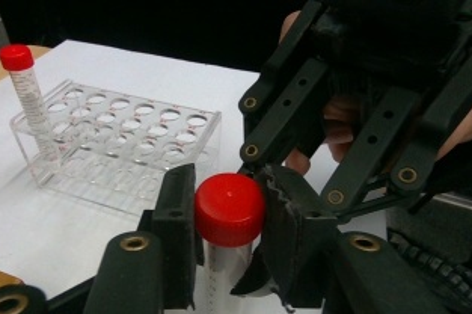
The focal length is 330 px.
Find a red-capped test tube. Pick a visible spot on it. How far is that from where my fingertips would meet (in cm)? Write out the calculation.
Where the fingertips would meet: at (226, 203), depth: about 11.4 cm
Red-capped test tube: at (15, 56), depth: about 22.4 cm
Ahead = object depth - fingertip depth = 22.4 - 11.4 = 11.0 cm
Right of the fingertips: about -13.6 cm
Down from the fingertips: about -9.4 cm
Total distance = sqrt(ahead^2 + right^2 + down^2) = sqrt(11.0^2 + (-13.6)^2 + (-9.4)^2) = 19.9 cm
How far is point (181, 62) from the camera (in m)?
0.494
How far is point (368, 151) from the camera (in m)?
0.110
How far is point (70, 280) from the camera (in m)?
0.243
